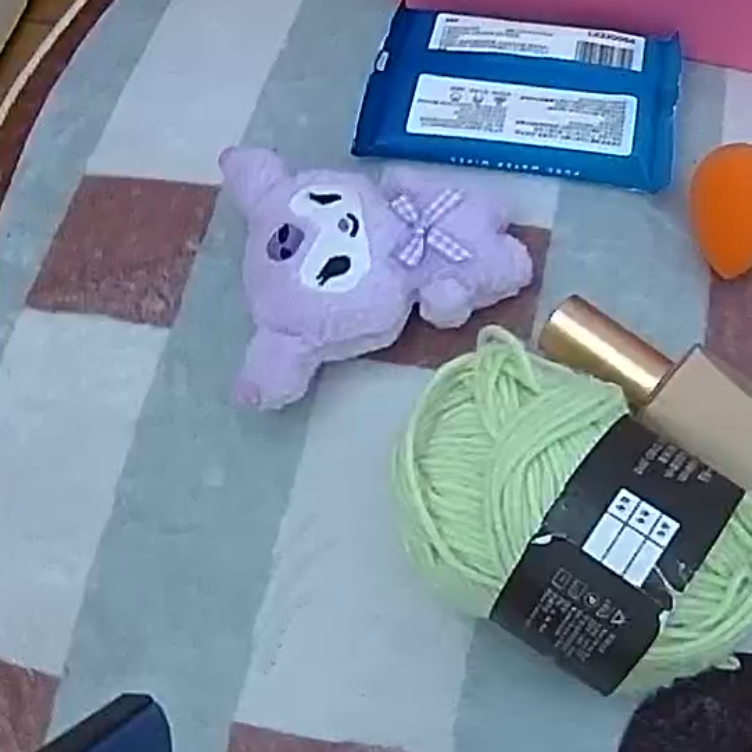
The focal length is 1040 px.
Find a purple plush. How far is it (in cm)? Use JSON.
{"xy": [342, 250], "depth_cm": 34.5}
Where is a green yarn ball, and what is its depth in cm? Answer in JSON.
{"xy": [504, 426], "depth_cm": 28.2}
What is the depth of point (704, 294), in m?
0.384
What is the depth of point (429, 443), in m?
0.290
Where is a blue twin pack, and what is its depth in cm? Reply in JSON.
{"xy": [458, 88], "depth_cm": 40.1}
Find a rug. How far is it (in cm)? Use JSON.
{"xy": [49, 519], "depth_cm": 34.7}
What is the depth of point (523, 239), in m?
0.393
